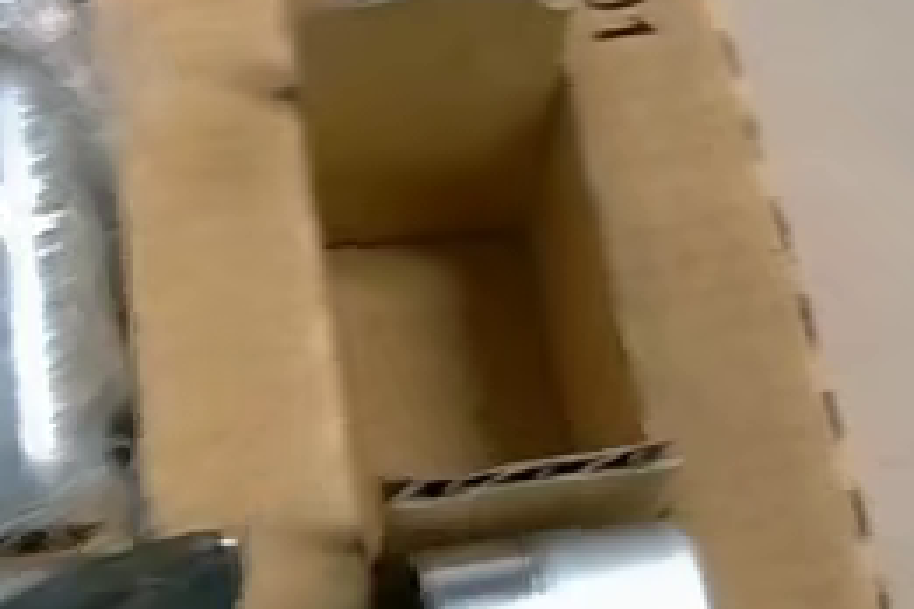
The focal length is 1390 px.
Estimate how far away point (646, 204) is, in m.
0.126
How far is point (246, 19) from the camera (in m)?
0.128
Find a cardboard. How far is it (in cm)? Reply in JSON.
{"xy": [460, 250], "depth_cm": 15.2}
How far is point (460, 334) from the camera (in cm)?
14.9
